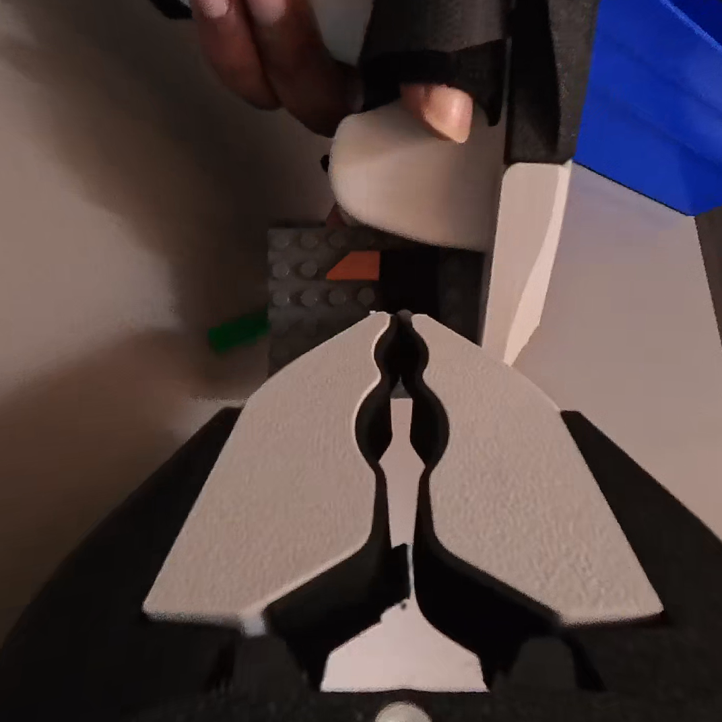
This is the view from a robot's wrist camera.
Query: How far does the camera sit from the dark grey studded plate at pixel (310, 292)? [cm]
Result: Approximately 14.7cm.
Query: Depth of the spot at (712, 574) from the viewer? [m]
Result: Approximately 0.065m.
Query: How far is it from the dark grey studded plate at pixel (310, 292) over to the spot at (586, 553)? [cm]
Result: Approximately 9.9cm.
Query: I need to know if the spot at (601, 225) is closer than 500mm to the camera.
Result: Yes.
